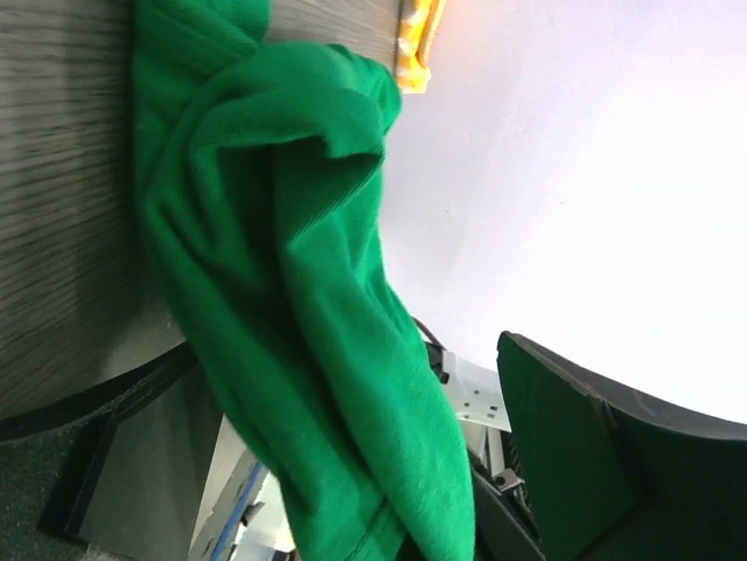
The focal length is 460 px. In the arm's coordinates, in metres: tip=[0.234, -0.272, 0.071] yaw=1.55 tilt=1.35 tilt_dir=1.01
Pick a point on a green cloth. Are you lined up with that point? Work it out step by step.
Green cloth: pixel (260, 134)
Where the gripper would land if lowered straight down: (179, 290)
Offset right in the picture ~ 0.032 m
Offset up in the picture ~ 0.064 m
Picture right, in the arm's axes = (cos(yaw), sin(yaw)) = (cos(1.55), sin(1.55)) = (0.021, 1.000)
Picture up, in the arm's axes = (-sin(yaw), cos(yaw)) = (-1.000, 0.021)
Move = offset right * picture right + offset up * picture up = 0.032 * (0.021, 1.000) + 0.064 * (-1.000, 0.021) = (-0.063, 0.033) m
New position = tip + move = (0.234, -0.272) + (-0.063, 0.033) = (0.171, -0.239) m
Length of the move = sqrt((-0.063)**2 + 0.033**2) = 0.071 m
Lined up (within 0.02 m)? 0.071 >= 0.02, so no
